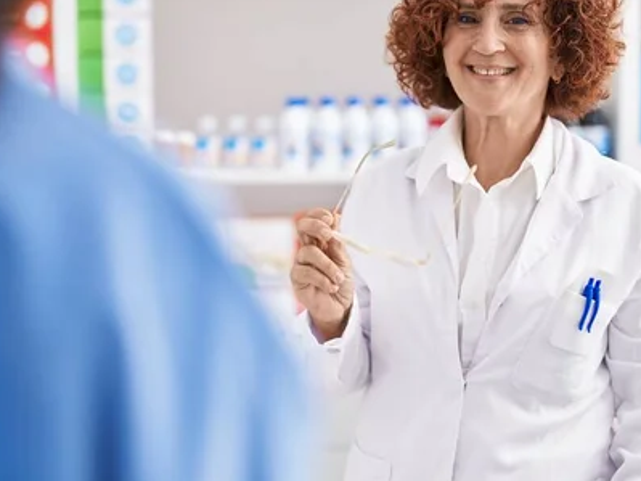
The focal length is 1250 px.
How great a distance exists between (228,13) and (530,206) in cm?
175

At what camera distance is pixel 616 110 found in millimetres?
3229

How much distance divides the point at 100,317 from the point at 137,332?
12 millimetres

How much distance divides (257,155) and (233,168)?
0.07 meters

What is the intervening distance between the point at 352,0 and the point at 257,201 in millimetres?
623

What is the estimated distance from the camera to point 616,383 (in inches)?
74.5

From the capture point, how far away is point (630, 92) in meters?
3.16

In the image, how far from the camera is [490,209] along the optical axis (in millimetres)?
1915

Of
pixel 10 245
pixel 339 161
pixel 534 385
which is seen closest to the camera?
pixel 10 245

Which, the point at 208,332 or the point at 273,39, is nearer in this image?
the point at 208,332

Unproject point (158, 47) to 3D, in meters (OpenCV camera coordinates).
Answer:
(-0.45, -0.54, 3.47)

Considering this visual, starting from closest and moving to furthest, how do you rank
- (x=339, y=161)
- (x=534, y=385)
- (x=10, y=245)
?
(x=10, y=245)
(x=534, y=385)
(x=339, y=161)

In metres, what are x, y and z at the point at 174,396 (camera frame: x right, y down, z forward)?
(-0.05, 0.05, 0.39)

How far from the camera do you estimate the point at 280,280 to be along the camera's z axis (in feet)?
10.5

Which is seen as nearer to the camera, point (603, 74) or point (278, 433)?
point (278, 433)

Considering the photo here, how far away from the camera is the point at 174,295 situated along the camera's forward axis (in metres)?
0.39

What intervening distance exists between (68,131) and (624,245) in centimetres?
158

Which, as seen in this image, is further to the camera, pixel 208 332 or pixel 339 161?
pixel 339 161

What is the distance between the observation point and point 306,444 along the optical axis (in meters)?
0.43

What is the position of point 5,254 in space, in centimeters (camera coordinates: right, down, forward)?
(-9, 0, 38)

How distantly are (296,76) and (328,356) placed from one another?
1.73 metres

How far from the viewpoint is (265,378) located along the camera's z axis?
41cm

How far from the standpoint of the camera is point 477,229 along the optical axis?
6.25 ft
